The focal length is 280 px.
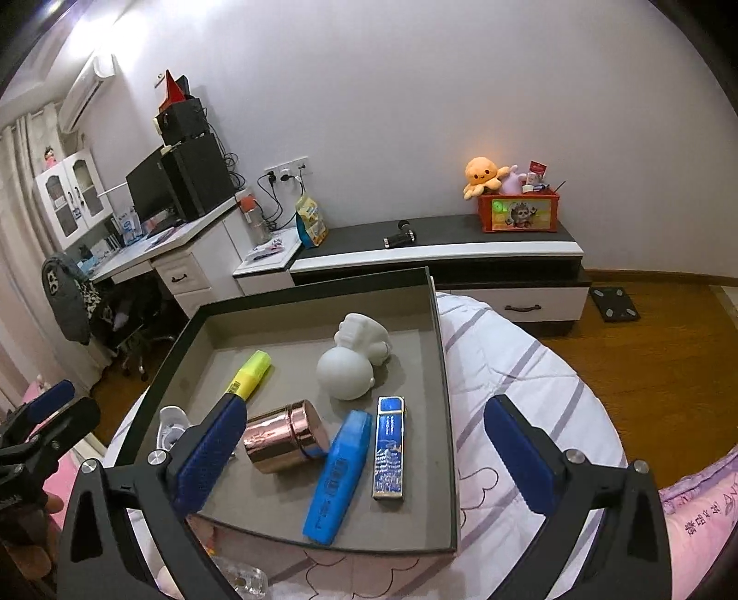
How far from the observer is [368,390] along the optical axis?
225mm

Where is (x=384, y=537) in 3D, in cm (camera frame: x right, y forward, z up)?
(1.4, 14.3, -14.3)

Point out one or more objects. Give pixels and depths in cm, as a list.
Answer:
- yellow highlighter [252, 373]: 26.3 cm
- white figurine [353, 358]: 21.9 cm
- white quilt [520, 382]: 20.4 cm
- blue patterned case [390, 447]: 17.8 cm
- shallow grey box [323, 295]: 29.3 cm
- rose-gold canister [286, 436]: 17.3 cm

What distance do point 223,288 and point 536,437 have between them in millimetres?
1293

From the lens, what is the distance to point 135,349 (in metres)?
1.543

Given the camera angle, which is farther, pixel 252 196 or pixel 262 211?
pixel 262 211

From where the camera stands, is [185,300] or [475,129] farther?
[185,300]

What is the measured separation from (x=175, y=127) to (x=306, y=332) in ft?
4.134

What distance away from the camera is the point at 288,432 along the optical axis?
0.174m

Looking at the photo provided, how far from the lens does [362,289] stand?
0.283 meters

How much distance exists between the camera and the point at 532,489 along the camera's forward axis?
6.3 centimetres

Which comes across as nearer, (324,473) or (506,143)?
(324,473)

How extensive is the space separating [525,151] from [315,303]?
3.908 feet

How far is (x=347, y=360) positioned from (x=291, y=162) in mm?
1271

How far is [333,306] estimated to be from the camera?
11.68 inches

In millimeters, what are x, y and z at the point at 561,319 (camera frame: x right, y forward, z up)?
(833, 993, -14)

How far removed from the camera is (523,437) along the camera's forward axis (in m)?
0.075

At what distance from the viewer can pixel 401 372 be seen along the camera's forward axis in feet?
0.809
